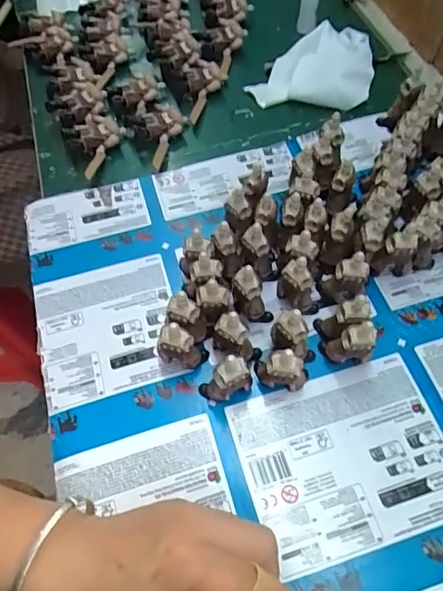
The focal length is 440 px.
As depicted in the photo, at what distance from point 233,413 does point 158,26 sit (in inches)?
17.53

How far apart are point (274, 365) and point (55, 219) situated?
245 mm

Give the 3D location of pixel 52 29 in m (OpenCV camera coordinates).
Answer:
(-0.197, -0.310, 0.517)

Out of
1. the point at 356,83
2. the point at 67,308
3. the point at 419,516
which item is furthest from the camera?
the point at 356,83

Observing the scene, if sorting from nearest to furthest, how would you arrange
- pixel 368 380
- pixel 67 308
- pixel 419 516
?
pixel 419 516 < pixel 368 380 < pixel 67 308

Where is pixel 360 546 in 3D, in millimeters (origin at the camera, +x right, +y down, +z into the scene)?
(85, 152, 270)

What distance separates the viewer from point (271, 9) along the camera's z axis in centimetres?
53.5

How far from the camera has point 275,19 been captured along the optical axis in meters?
0.527

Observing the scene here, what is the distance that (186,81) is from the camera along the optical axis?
0.457 meters

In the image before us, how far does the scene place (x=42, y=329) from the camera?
1.132 ft

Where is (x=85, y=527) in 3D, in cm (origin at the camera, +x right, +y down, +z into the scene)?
(-7.6, 13.0, 24.8)

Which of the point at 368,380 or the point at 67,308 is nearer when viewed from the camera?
the point at 368,380

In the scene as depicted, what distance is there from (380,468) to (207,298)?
0.160 m

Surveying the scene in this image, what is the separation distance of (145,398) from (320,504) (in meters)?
0.135

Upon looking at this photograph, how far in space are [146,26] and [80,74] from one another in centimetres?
10.9

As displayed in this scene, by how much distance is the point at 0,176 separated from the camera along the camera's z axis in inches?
23.94

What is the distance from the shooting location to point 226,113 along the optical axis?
0.461 m

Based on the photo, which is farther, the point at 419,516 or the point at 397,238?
the point at 397,238

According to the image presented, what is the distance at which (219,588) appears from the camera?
214 millimetres

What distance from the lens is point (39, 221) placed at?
15.65 inches

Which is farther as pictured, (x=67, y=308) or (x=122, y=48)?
(x=122, y=48)

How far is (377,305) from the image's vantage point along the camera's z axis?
0.350 m

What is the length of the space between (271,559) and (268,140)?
35.7 centimetres
